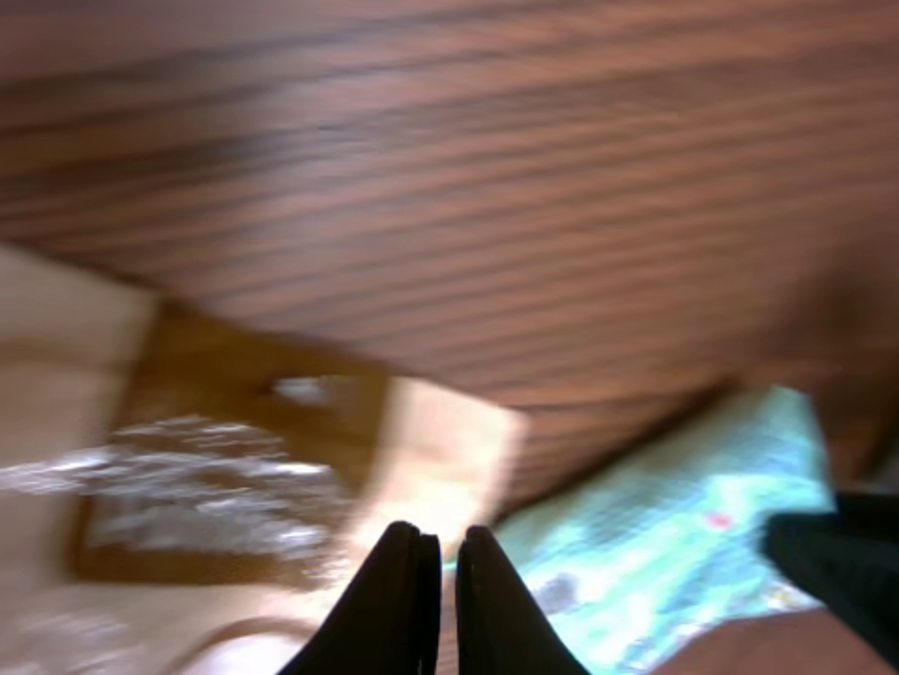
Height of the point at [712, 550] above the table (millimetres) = 29
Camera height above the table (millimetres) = 155
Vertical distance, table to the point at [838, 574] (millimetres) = 49
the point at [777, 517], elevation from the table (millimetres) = 36
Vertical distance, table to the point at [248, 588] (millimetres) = 15
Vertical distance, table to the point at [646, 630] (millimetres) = 27
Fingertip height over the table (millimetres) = 78
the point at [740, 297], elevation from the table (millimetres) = 0
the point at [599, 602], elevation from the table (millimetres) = 26
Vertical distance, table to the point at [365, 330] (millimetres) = 0
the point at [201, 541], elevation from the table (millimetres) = 15
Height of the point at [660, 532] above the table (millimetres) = 29
